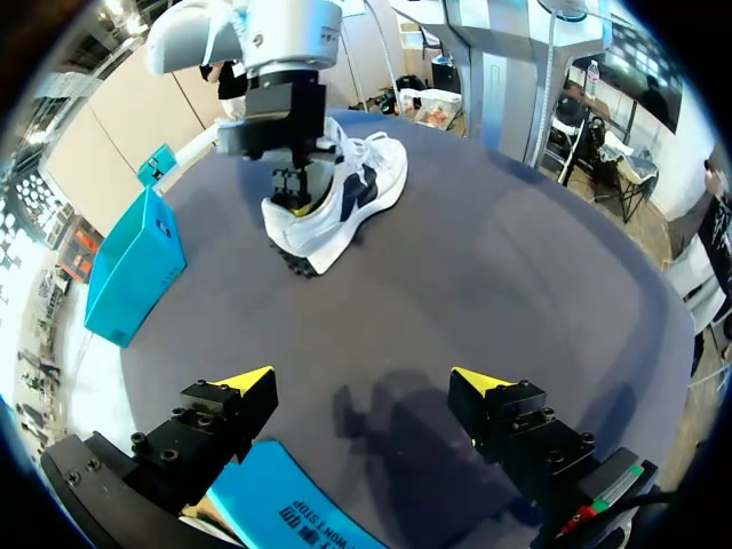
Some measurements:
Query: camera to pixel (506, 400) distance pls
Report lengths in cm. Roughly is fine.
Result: roughly 6 cm
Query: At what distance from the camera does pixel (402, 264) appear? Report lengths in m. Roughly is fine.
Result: roughly 0.32 m
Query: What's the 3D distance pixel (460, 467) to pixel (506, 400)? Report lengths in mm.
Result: roughly 210 mm
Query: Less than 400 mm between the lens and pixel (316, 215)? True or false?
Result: true
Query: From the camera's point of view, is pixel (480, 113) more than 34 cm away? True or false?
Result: true
